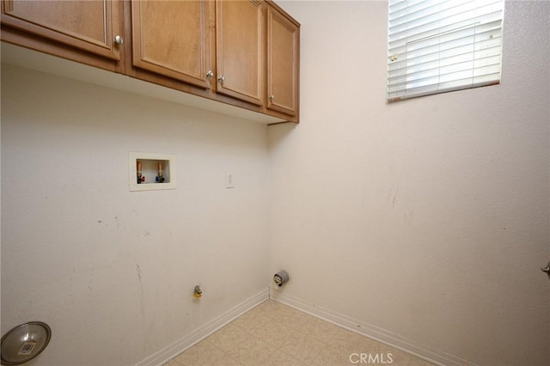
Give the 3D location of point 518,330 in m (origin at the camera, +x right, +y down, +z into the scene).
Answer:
(1.21, 0.73, 1.18)

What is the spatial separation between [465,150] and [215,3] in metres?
1.53

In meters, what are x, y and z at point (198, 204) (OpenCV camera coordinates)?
(-0.51, 0.14, 1.57)

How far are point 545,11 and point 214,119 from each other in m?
1.78

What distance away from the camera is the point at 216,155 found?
1.67 m

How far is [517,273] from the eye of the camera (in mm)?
1174

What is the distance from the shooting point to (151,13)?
3.24ft

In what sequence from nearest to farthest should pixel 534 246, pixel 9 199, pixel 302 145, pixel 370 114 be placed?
pixel 9 199, pixel 534 246, pixel 370 114, pixel 302 145

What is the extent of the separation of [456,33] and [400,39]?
0.27 m

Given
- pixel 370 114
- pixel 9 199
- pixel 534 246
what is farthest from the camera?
pixel 370 114

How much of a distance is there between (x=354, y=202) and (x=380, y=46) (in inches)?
39.7

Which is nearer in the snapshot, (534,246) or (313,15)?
(534,246)

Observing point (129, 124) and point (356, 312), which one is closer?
point (129, 124)

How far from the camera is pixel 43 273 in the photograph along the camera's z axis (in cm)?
101

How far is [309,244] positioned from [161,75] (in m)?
1.49

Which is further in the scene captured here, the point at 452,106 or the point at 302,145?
the point at 302,145

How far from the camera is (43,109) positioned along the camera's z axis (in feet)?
3.24

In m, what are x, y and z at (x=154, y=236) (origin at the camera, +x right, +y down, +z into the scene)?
(-0.69, 0.31, 1.35)

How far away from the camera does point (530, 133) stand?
1126mm

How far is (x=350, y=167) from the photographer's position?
165 centimetres

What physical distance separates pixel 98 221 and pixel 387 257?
1.65 meters

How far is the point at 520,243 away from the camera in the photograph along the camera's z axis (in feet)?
3.83

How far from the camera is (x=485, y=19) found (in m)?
1.21
